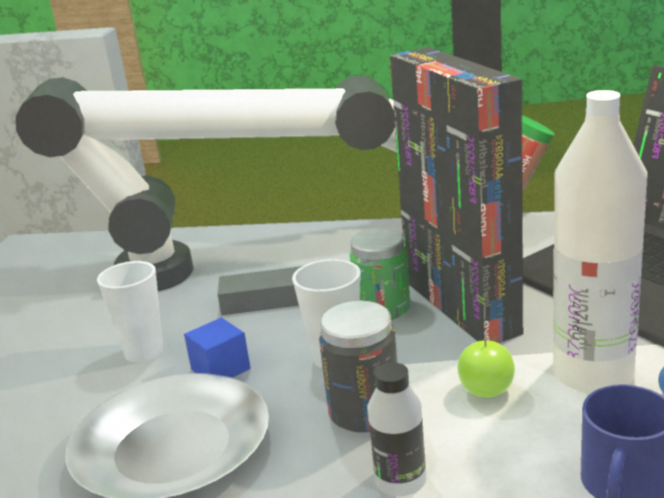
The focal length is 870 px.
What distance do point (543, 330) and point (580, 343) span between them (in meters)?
0.140

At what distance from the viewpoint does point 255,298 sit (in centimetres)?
113.5

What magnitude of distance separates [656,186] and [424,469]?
630 mm

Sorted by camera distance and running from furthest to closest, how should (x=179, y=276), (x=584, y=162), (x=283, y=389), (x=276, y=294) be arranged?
(x=179, y=276) > (x=276, y=294) > (x=283, y=389) > (x=584, y=162)

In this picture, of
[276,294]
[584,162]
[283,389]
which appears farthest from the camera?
[276,294]

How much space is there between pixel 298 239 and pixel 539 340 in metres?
0.454

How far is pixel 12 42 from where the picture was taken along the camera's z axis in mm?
1904

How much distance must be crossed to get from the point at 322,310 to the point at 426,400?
0.149 meters

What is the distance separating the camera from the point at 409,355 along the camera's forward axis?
101.0cm

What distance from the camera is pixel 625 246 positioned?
83.3 cm

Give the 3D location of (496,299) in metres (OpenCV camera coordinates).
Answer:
(0.188, 0.058, 0.985)

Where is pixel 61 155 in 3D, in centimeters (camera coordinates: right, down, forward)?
(-34.8, -12.0, 113.5)

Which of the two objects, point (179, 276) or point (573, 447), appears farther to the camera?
point (179, 276)

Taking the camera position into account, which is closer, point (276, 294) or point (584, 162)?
point (584, 162)

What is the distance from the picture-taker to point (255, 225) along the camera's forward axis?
1.396 metres

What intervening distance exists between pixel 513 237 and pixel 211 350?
1.180 ft

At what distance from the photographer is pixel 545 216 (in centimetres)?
131.6

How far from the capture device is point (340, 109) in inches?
45.86

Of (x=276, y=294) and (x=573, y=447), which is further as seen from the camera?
(x=276, y=294)

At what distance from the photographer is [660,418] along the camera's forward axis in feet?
2.542

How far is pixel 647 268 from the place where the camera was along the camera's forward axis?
1.111m

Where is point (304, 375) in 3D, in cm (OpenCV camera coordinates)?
(-3.1, 14.5, 99.5)

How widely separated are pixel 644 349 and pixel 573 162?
273 mm
